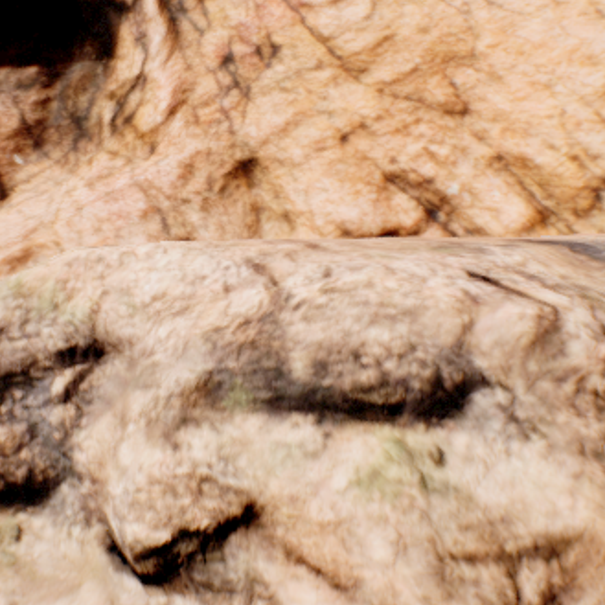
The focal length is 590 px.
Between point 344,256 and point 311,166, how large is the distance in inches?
175

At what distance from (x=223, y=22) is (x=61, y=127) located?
10.8ft

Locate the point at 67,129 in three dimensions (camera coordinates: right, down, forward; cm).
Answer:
(-407, -298, 938)

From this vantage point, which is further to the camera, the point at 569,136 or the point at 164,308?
the point at 569,136

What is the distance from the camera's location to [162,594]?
3.45 m

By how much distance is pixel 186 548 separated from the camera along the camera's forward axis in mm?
3337

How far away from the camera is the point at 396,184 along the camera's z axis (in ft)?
26.1

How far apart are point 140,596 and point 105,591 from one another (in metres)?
0.27

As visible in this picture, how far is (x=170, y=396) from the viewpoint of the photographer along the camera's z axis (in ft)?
11.7

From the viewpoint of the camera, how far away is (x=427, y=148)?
322 inches

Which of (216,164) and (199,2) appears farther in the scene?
(199,2)

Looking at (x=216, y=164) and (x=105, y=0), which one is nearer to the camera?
(x=216, y=164)

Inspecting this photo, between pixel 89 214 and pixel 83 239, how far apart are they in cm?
41

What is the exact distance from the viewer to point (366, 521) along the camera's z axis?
297 cm

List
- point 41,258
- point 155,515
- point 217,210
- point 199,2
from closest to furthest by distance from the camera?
point 155,515 → point 41,258 → point 217,210 → point 199,2

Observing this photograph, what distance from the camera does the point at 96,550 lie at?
3795 mm

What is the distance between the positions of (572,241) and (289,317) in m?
2.09

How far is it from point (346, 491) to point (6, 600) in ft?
7.81

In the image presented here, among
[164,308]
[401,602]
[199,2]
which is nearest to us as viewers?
[401,602]

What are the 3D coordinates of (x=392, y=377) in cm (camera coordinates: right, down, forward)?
(42, 34, 307)

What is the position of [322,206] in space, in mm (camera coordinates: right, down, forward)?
(236, -1305, 7830)

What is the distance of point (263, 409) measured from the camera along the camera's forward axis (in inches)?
131

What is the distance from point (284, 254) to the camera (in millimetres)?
3981
